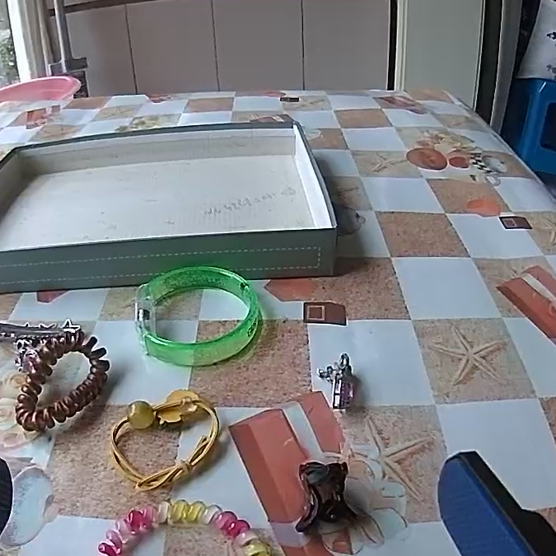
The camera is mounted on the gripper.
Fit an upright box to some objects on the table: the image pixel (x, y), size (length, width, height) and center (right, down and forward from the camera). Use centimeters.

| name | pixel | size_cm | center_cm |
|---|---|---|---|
| brown coiled hair tie | [32, 417] | [5.8, 3.6, 2.4] | [-11.0, 5.3, 23.7] |

